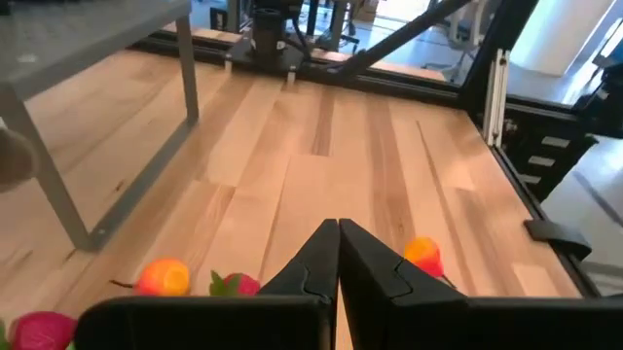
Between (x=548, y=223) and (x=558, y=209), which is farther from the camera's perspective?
(x=558, y=209)

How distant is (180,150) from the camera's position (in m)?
0.34

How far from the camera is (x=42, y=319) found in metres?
0.17

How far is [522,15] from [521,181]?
24.5cm

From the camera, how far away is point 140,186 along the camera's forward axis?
0.29 meters

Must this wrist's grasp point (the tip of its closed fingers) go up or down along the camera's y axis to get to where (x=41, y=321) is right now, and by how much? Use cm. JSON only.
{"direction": "down", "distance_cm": 5.8}

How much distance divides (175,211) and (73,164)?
0.12m

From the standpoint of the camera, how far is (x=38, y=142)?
16.9 cm

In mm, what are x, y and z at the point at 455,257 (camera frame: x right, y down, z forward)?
(127, 71, 282)

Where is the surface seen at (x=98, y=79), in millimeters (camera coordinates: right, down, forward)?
(-300, -138, 436)

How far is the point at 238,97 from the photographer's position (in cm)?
45.7

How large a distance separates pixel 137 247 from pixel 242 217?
0.09 meters

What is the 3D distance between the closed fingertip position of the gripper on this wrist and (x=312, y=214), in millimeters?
189

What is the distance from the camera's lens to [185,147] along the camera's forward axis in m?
0.35

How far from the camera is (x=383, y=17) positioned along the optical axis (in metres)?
3.56

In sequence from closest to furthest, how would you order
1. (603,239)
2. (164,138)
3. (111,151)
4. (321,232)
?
(321,232), (111,151), (164,138), (603,239)

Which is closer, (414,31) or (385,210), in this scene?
(385,210)

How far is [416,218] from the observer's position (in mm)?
315

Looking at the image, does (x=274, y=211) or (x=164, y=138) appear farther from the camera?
(x=164, y=138)

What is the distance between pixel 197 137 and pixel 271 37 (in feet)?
0.79

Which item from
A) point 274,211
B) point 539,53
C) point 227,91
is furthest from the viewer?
point 539,53

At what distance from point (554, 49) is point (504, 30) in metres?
3.82

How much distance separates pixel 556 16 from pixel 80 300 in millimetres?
4307

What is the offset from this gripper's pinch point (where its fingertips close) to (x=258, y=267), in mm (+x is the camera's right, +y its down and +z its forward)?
(-53, 51, 135)

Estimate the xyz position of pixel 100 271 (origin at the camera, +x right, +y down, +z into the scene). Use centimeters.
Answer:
(-15.1, 6.7, 22.2)

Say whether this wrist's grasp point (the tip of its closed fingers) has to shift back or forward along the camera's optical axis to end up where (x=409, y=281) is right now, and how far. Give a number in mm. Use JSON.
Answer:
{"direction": "back", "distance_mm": 46}

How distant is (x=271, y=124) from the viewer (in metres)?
0.41
